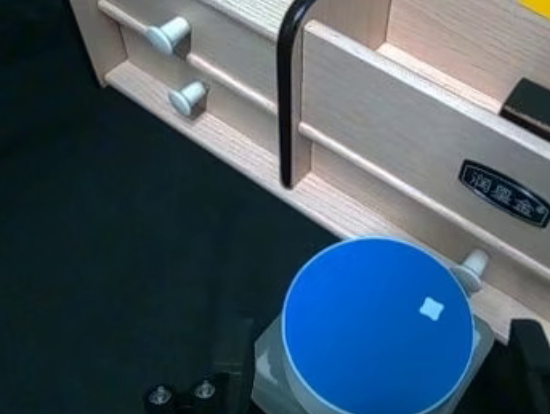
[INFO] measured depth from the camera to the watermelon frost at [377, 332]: 175 mm
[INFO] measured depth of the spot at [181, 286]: 245 mm
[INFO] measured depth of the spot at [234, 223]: 258 mm
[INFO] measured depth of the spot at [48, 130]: 288 mm
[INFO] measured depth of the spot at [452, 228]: 217 mm
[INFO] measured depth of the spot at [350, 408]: 164 mm
